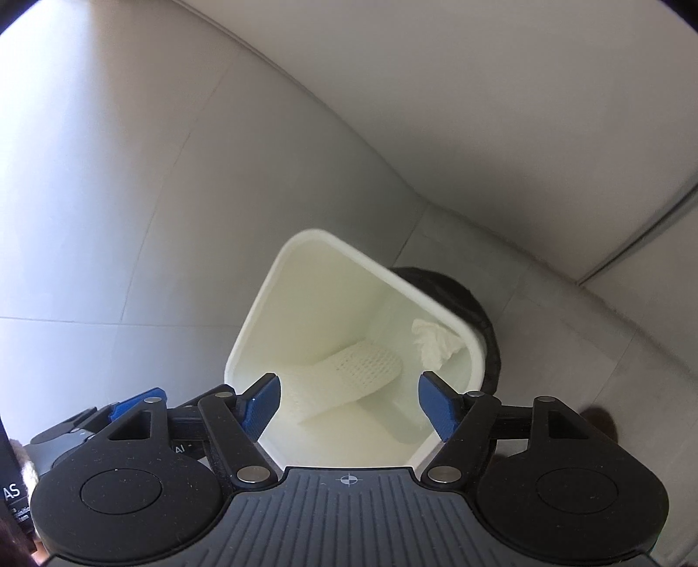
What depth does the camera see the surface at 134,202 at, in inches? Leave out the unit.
10.4
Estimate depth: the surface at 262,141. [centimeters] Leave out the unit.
33.7
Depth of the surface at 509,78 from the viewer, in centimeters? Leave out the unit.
15.8
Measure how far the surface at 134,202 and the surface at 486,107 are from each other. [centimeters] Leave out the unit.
32.9
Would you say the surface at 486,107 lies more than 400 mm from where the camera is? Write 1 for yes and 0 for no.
0
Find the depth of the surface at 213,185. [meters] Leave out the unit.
0.325
